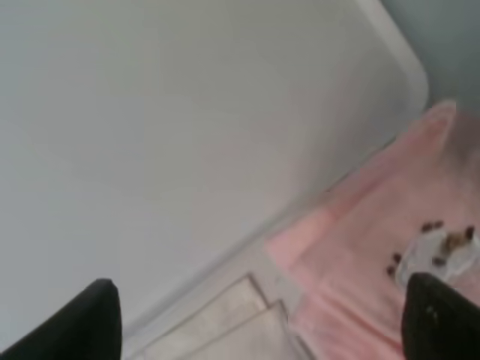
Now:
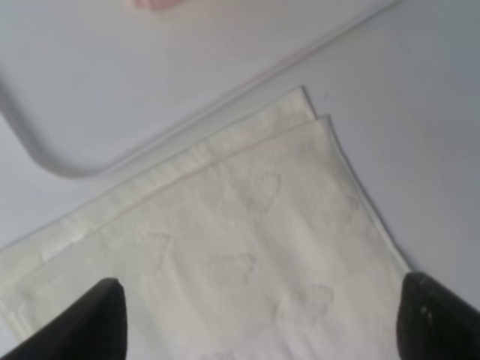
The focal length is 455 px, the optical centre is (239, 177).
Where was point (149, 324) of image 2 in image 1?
out of view
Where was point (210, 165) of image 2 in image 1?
out of view
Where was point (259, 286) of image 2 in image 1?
out of view
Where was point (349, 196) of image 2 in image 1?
out of view
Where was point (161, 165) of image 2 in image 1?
out of view
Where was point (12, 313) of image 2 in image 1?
out of view
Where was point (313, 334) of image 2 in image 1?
out of view
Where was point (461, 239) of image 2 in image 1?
out of view
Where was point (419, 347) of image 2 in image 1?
on the gripper
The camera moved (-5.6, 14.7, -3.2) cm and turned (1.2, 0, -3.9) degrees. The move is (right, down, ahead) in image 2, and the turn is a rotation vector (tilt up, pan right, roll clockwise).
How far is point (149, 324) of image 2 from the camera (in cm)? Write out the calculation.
Same point in image 1: out of view, so can't triangulate
Estimated depth ~ 28.1 cm
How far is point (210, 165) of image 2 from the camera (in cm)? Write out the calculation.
Same point in image 1: out of view, so can't triangulate
Estimated depth ~ 29.6 cm
